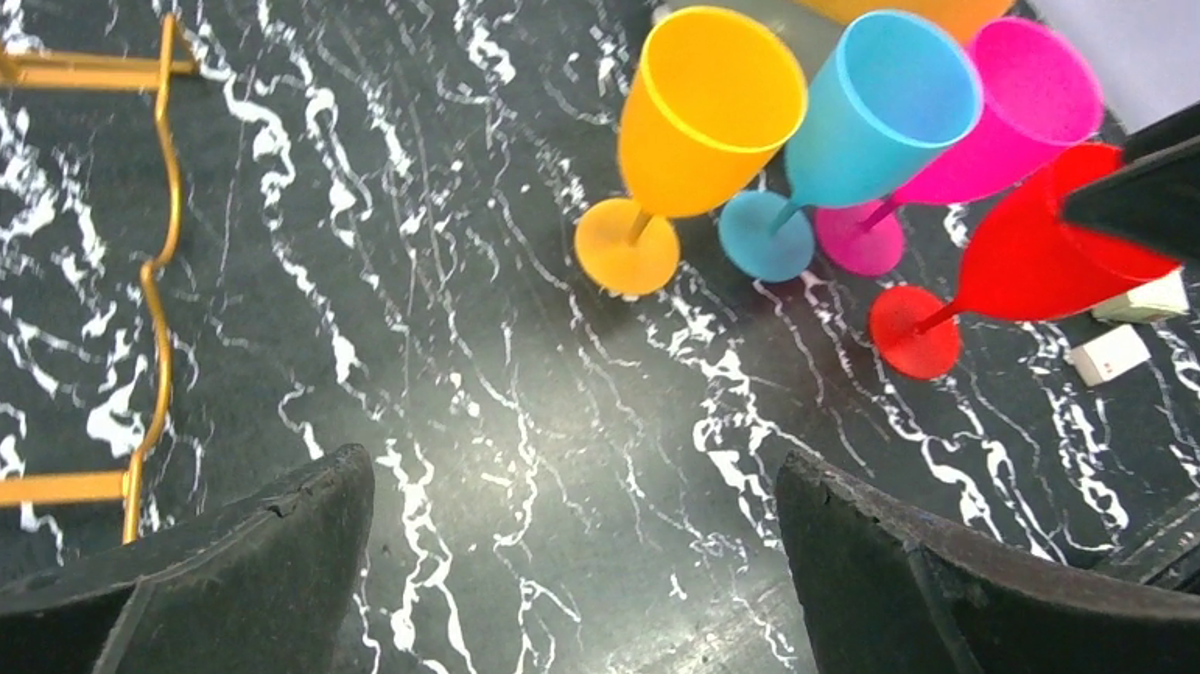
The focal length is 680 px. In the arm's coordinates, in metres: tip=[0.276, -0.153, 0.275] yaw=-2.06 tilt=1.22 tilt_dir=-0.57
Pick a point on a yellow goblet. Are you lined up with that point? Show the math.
Yellow goblet: at (718, 97)
Going straight down, the gripper lands at: (481, 556)
Error right in the image ≈ 0.105 m
Error up in the image ≈ 0.236 m
Image right, in the arm's axes = (cos(yaw), sin(yaw)) = (cos(-2.06), sin(-2.06)) = (-0.470, -0.883)
Image up, in the arm's axes = (-sin(yaw), cos(yaw)) = (0.883, -0.470)
Move = error right · image right + error up · image up = 0.105 · (-0.470, -0.883) + 0.236 · (0.883, -0.470) = (0.159, -0.204) m
New position = tip + move = (0.276, -0.153) + (0.159, -0.204) = (0.435, -0.357) m
Length of the move = √(0.159² + (-0.204)²) = 0.259 m
Lined up (within 0.02 m)? 0.259 ≥ 0.02, so no
